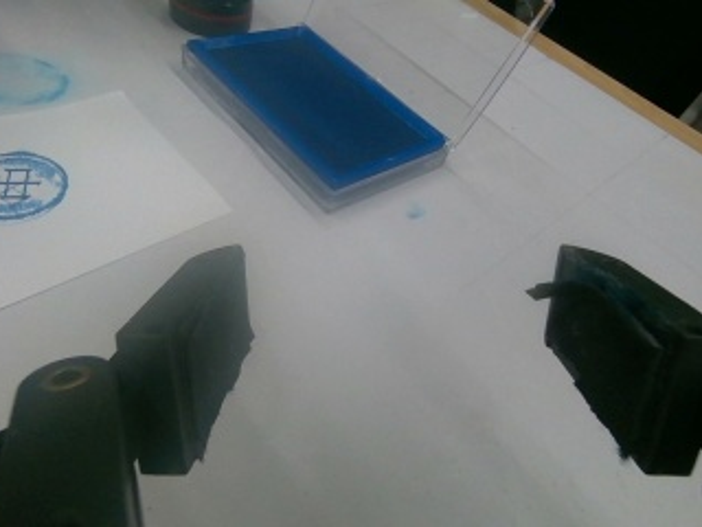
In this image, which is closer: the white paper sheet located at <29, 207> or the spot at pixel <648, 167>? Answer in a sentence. When the white paper sheet located at <29, 207> and the spot at pixel <648, 167> are compared by distance to the camera, the closer is the white paper sheet located at <29, 207>.
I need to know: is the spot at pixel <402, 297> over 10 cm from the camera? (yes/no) yes
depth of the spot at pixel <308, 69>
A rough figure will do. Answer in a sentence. Relative to the camera, the spot at pixel <308, 69> sits at a depth of 28 cm.
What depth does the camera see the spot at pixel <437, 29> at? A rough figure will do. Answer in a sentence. The z-distance from the camera to the spot at pixel <437, 29> is 40 cm.
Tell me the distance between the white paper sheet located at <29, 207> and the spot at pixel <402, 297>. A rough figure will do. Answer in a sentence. The distance of the white paper sheet located at <29, 207> from the spot at pixel <402, 297> is about 15 cm.
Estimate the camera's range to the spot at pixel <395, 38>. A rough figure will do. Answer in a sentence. The spot at pixel <395, 38> appears at a camera distance of 37 cm.
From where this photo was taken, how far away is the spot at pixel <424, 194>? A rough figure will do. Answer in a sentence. The estimated depth of the spot at pixel <424, 194> from the camera is 25 cm.
